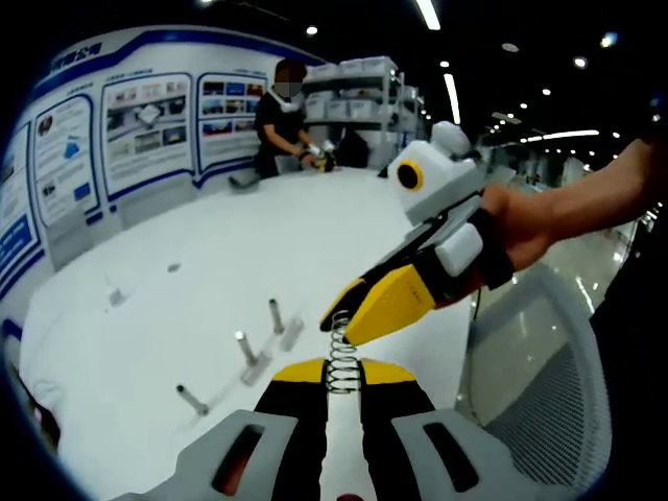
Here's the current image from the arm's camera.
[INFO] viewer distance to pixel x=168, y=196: 0.809 m
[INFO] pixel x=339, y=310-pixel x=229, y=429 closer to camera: pixel x=229, y=429
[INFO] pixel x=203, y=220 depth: 0.680 m
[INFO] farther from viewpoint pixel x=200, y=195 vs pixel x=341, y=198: pixel x=200, y=195
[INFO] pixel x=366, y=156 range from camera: 2.274 m
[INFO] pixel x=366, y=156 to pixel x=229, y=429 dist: 2.537 m
